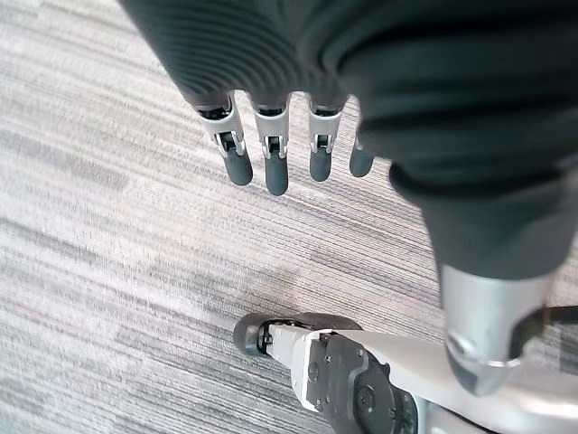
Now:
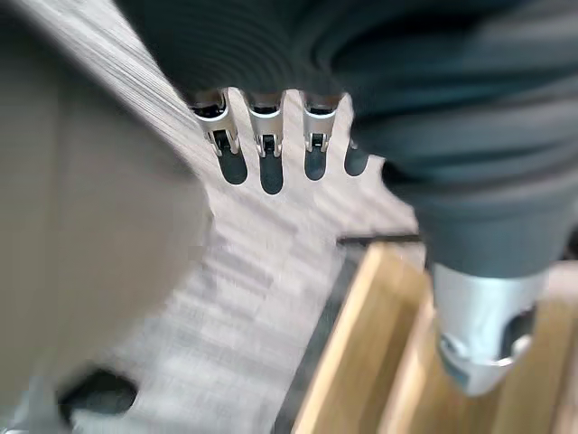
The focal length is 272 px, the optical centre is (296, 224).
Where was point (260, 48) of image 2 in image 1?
on the gripper
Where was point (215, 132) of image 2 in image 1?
on the gripper
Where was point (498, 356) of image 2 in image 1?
on the gripper
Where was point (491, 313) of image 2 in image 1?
on the gripper
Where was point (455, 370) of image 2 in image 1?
on the gripper
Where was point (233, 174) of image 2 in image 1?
on the gripper
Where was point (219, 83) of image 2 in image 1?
on the gripper
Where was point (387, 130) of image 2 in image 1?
on the gripper
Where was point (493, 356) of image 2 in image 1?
on the gripper
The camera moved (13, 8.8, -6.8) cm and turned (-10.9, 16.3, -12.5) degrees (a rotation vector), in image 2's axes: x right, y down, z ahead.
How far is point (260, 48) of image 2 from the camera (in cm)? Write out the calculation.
Match in image 1: it moves with the camera, so can't triangulate
Depth: about 6.0 cm
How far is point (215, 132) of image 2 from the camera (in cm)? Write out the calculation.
Match in image 1: it moves with the camera, so can't triangulate
Depth: about 12.5 cm
